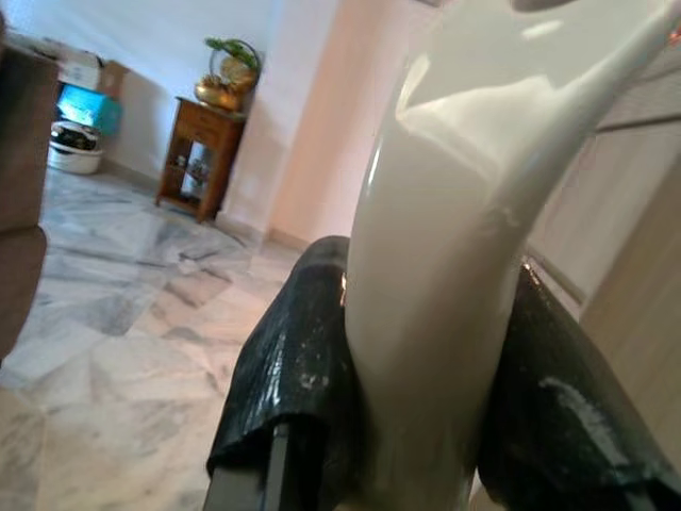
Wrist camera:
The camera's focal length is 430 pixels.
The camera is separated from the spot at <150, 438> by 113.1 centimetres.
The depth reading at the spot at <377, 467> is 6.4 centimetres.
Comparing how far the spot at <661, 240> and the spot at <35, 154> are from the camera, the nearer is the spot at <661, 240>.
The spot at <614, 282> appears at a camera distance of 79.7 centimetres.
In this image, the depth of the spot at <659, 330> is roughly 78.4 centimetres.
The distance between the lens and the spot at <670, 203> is 77.0 centimetres.
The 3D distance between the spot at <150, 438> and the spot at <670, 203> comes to 128.0 centimetres.
